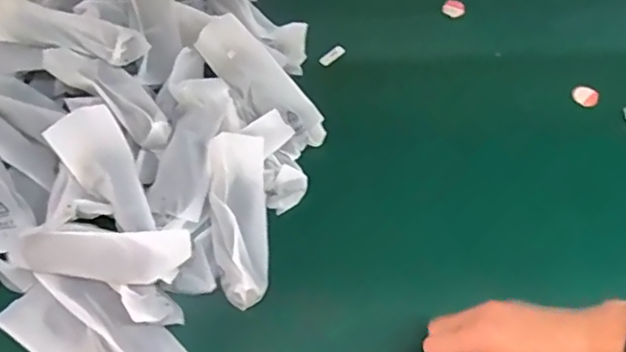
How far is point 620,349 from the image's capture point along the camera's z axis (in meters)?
0.390

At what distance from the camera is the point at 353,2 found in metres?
0.723

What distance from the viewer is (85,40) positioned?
56.8 centimetres

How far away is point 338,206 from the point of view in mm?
696

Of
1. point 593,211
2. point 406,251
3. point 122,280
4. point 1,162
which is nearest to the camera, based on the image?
point 122,280

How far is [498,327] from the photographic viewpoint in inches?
17.09

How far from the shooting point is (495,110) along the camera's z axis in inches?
25.60

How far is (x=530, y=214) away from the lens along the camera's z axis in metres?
0.658

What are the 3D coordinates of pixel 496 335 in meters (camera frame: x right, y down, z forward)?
(0.131, 0.114, 0.430)

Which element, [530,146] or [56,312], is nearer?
[56,312]

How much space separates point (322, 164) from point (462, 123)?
0.162 m

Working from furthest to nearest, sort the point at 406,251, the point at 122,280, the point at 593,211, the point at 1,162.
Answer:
the point at 406,251 → the point at 593,211 → the point at 1,162 → the point at 122,280

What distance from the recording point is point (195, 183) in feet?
1.765

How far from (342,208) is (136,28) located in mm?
296

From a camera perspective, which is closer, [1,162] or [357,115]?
[1,162]

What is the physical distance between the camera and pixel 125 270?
48.8cm

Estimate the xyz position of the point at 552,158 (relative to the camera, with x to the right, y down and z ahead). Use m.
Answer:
(0.255, -0.019, 0.640)

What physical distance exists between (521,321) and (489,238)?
252 millimetres

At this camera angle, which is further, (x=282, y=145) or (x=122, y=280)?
(x=282, y=145)

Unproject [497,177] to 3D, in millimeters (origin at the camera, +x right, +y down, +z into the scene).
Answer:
(204, 1, 665)

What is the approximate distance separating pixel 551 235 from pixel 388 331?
0.209 metres

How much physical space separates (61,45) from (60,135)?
105 millimetres

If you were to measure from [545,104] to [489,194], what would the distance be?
11.4 cm
